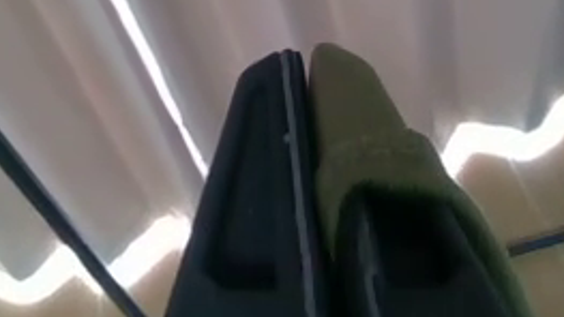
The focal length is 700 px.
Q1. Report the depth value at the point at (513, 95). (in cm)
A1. 113.6

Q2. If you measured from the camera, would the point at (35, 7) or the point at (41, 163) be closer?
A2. point at (35, 7)

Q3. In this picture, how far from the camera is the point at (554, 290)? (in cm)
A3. 116.4

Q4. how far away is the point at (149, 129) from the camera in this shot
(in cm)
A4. 105.0

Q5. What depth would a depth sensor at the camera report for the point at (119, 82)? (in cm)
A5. 96.8

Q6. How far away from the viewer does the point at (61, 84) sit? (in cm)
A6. 94.7

